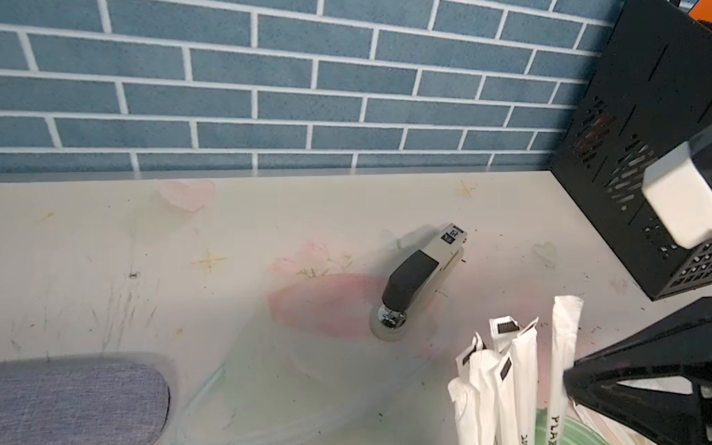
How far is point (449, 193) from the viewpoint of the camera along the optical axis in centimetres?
60.6

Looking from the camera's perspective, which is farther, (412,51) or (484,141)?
(484,141)

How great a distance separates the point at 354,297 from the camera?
0.47 metres

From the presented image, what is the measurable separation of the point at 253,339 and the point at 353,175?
0.24 m

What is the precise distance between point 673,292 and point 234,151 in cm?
56.7

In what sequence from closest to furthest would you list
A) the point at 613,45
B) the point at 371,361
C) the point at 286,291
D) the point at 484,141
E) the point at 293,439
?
the point at 293,439 → the point at 371,361 → the point at 286,291 → the point at 613,45 → the point at 484,141

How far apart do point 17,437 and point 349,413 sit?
0.686 feet

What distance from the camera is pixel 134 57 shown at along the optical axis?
1.604 feet

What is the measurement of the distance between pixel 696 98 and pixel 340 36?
0.39m

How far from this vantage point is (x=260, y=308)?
0.45 meters

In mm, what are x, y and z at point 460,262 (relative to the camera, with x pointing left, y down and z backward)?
(-126, 45, -526)

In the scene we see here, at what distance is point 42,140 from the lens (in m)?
0.53

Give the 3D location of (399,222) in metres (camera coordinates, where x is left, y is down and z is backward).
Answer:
(-0.057, 0.001, -0.556)

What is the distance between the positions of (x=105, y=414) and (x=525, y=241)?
0.44 meters

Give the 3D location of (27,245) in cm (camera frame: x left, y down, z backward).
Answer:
(27.2, 1.6, -47.6)

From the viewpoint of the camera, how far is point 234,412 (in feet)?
1.28

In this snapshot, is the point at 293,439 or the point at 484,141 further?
the point at 484,141

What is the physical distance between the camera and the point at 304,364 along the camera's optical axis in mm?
422

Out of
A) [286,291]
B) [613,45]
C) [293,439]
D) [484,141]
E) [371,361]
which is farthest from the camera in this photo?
[484,141]

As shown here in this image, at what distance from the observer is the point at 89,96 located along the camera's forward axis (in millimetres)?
509

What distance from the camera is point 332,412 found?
0.40m

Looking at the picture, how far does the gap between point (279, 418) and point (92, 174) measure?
0.32 m

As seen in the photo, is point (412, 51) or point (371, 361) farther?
point (412, 51)
